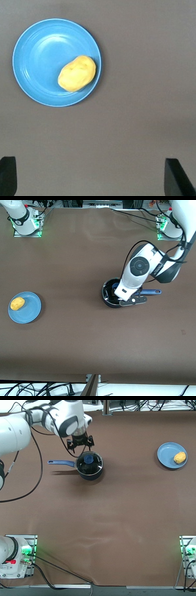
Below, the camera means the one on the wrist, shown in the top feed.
Looking at the picture, what's the actual width of the potato at (76,73), in centimetres? Format: JSON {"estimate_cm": 6.0}
How far back from the lens is the potato at (76,73), in centimetres? Format: JSON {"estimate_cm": 54.1}
What's the physical length of the potato at (76,73), in centimetres? Format: JSON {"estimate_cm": 8.8}
